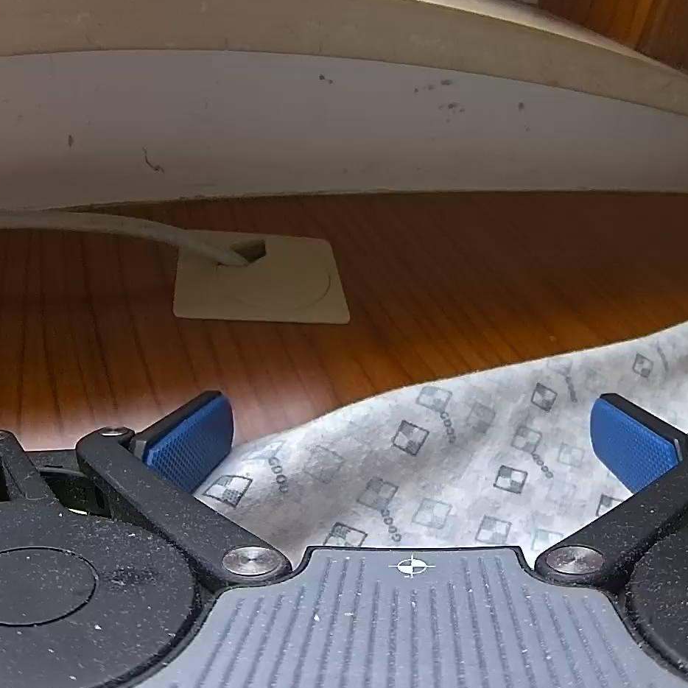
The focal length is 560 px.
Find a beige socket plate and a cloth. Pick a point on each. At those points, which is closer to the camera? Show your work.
Beige socket plate: pixel (292, 284), depth ≈ 22.3 cm
Cloth: pixel (480, 457), depth ≈ 15.5 cm
Depths: 15.5 < 22.3
Answer: cloth
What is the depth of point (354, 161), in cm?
28.5
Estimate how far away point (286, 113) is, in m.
0.25
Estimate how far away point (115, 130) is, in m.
0.21
